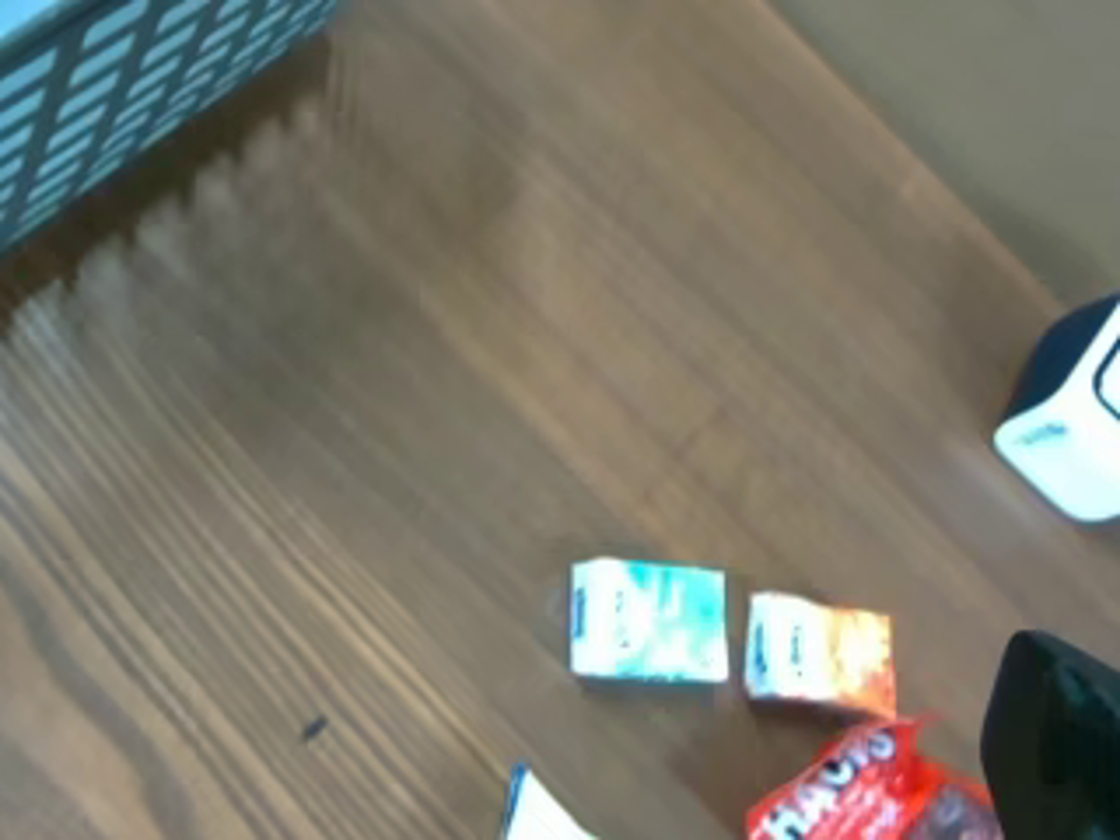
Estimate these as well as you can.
Prompt: What's the actual width across the snack packet at (820,649)?
A. 46 millimeters B. 30 millimeters C. 72 millimeters
Response: A

Prompt: Give me the range from the camera to the snack packet at (820,649).
A. 561 millimeters B. 897 millimeters
Response: A

